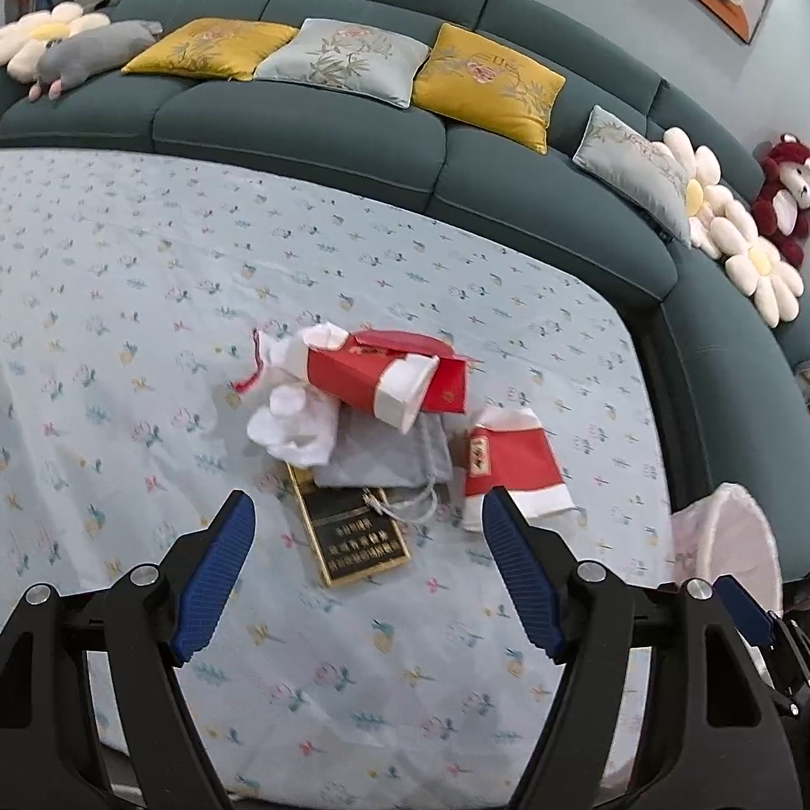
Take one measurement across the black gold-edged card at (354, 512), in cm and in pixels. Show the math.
Actual size ~ 5.3 cm
Edge pixels: (304, 529), (386, 502)
Size in pixels = sqrt((386 - 304)**2 + (529 - 502)**2) = 86 px
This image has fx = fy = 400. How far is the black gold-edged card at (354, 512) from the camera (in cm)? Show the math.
Distance = focal length * actual size / size in pixels = 400 * 5.3 / 86 = 24.7 cm
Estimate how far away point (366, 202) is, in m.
0.470
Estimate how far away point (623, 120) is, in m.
0.971
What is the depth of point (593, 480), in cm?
31.1
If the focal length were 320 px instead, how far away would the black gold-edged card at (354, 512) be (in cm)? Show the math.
Distance = focal length * actual size / size in pixels = 320 * 5.3 / 86 = 19.7 cm
